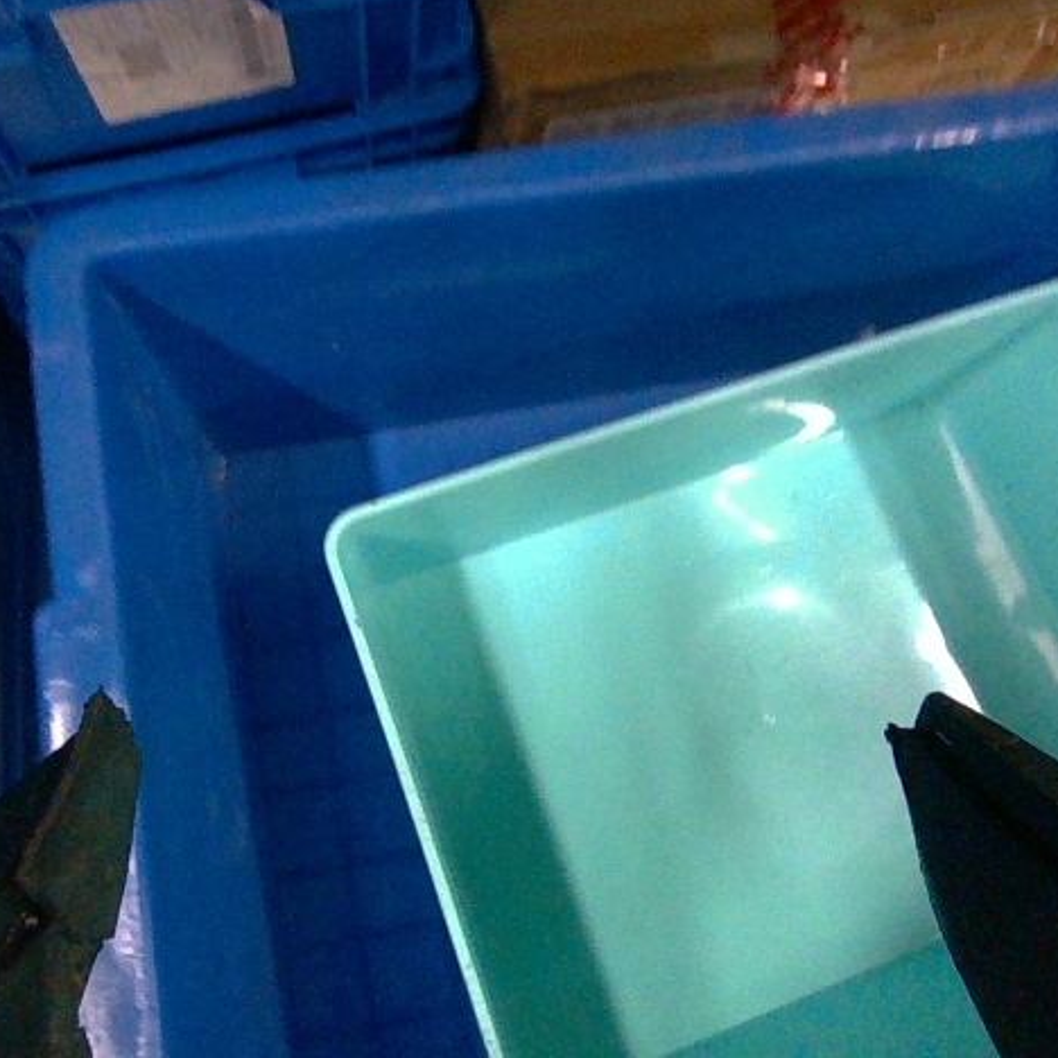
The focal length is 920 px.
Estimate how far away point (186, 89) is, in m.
0.434
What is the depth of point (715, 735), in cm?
40.3
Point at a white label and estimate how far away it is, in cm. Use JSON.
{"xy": [170, 48], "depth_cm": 40.8}
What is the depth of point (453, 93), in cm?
48.2
